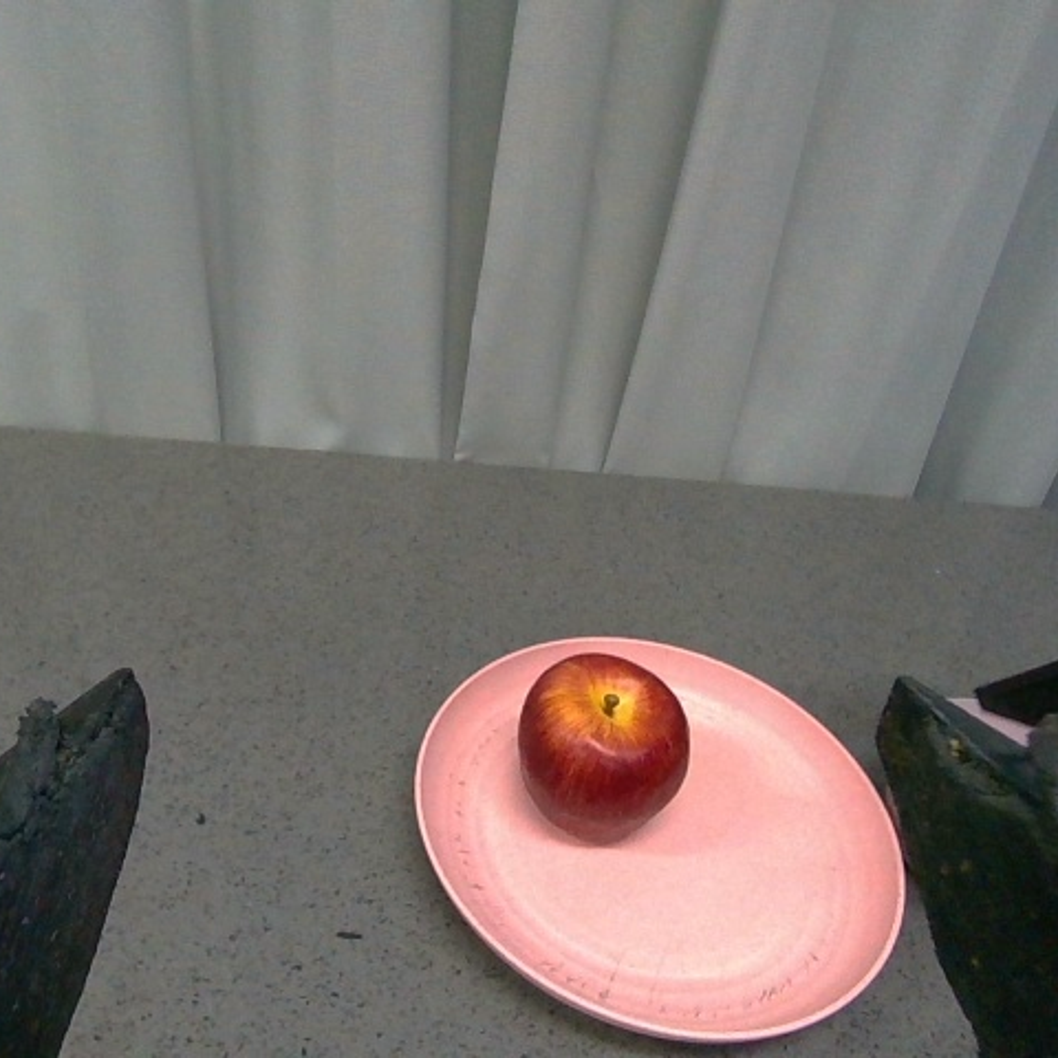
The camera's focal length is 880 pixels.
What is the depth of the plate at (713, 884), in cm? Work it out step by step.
Actual size ≈ 22.2 cm
Edges: (422, 745), (897, 935)
Size in the image = √((897 - 422)² + (935 - 745)²) = 512 px
Depth = focal length · actual size / size in the image = 880 · 22.2 / 512 = 38.2 cm
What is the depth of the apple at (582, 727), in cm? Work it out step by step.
Actual size ≈ 8.0 cm
Edges: (535, 681), (663, 808)
Size in the image = √((663 - 535)² + (808 - 681)²) = 180 px
Depth = focal length · actual size / size in the image = 880 · 8.0 / 180 = 39.1 cm
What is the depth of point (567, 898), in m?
0.395
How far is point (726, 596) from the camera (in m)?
0.607
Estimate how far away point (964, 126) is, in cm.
58.4
